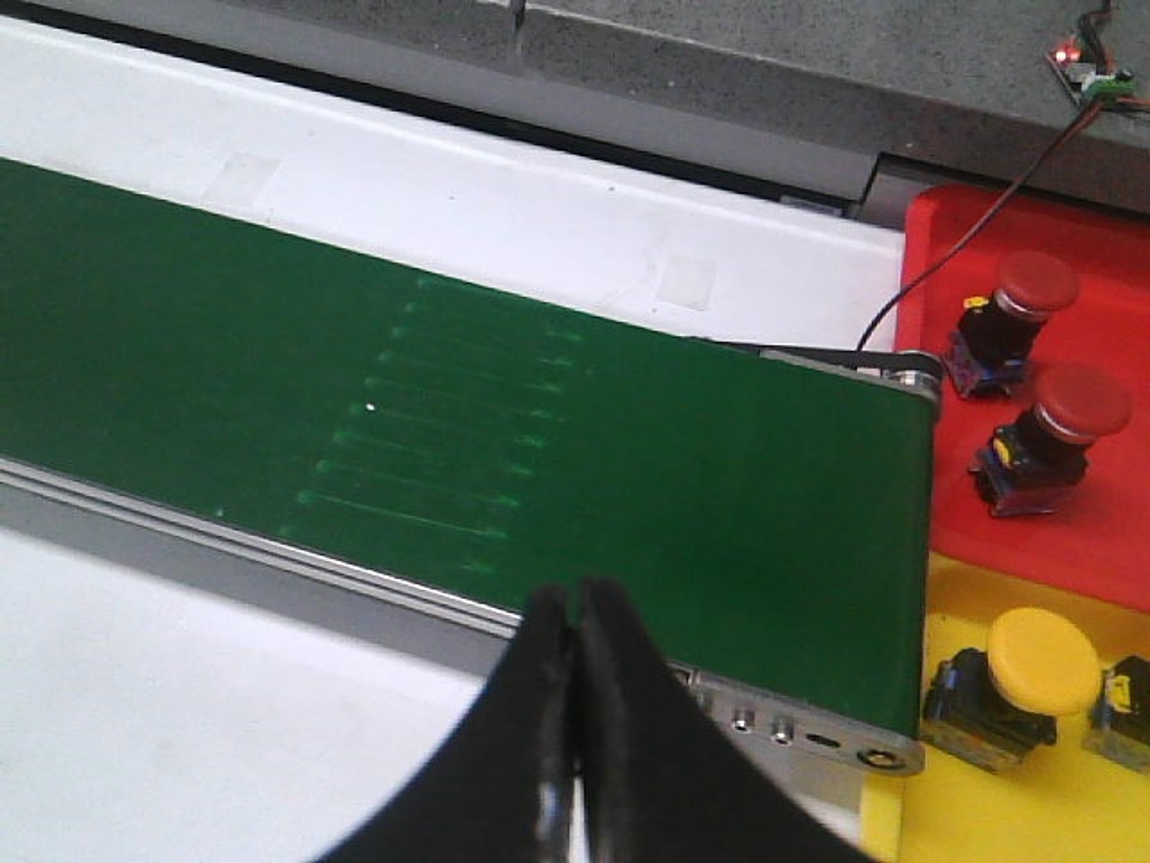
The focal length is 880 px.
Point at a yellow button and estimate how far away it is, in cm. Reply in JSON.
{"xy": [1044, 664], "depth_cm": 30.3}
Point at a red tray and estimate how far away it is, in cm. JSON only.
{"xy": [1088, 549], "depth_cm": 41.6}
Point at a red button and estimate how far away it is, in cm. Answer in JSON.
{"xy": [1084, 403], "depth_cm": 37.0}
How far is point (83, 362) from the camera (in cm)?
36.6
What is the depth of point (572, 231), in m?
0.534
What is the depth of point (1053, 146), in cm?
46.6
